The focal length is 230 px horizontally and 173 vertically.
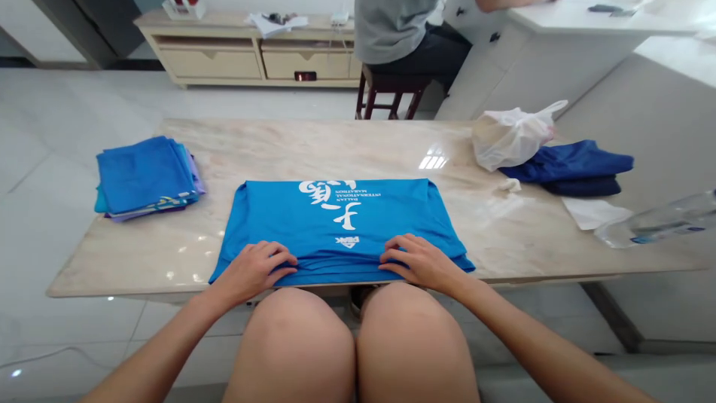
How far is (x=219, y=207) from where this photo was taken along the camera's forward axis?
529 millimetres

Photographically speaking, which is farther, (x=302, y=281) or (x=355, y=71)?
(x=355, y=71)

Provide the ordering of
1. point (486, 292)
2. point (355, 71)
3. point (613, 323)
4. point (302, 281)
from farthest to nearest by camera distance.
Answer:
point (355, 71)
point (613, 323)
point (302, 281)
point (486, 292)

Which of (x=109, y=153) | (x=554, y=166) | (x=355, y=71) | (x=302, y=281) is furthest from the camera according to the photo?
(x=355, y=71)

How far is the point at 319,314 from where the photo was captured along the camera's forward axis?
0.217 meters

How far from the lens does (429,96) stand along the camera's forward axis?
1.253m

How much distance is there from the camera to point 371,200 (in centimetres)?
57.2

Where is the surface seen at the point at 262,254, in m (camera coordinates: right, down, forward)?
(-0.161, 0.120, 0.372)

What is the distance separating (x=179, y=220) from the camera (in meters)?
0.494

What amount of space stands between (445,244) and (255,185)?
46.7 centimetres

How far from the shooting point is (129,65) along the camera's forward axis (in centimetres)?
182.9

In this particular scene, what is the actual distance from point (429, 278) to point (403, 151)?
21.07 inches

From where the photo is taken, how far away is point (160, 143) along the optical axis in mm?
535

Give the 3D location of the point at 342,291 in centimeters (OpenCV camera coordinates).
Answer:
(-4.5, 35.7, 65.2)

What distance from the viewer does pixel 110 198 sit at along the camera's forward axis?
1.459 ft

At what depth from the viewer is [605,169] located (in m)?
0.661

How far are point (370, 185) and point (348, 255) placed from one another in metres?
0.258

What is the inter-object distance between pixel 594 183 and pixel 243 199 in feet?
2.902

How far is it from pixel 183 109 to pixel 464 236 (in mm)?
2353

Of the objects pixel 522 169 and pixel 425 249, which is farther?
pixel 522 169

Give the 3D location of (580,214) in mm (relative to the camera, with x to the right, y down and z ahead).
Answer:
(533, 47, 611)

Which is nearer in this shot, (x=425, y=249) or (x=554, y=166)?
(x=425, y=249)

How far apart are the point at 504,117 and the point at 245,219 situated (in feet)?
2.202
